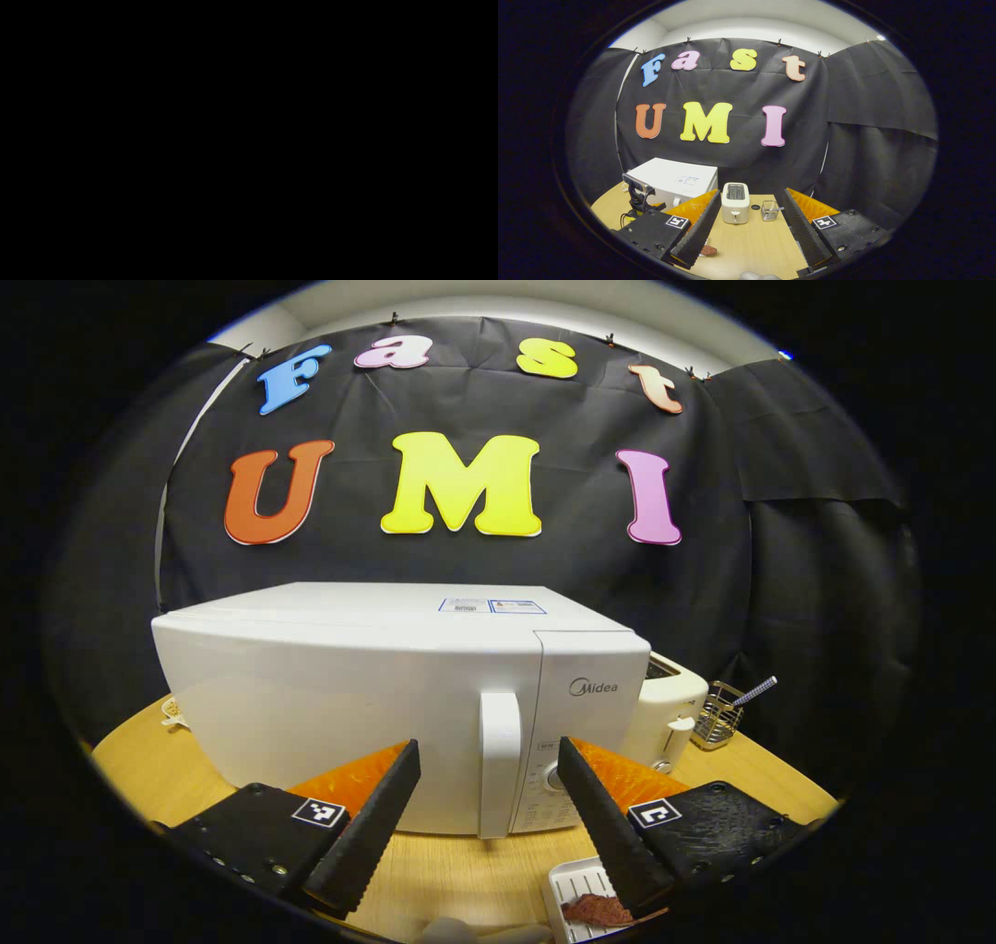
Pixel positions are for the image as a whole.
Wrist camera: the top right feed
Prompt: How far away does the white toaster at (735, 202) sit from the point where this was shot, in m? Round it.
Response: 0.49 meters

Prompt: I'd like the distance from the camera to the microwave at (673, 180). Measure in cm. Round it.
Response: 44 centimeters

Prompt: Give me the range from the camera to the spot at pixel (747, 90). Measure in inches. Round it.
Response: 32 inches

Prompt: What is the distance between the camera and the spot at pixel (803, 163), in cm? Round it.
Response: 87 centimeters

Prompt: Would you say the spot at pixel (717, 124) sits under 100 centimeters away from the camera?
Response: Yes

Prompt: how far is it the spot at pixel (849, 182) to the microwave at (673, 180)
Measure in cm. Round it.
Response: 96 centimeters

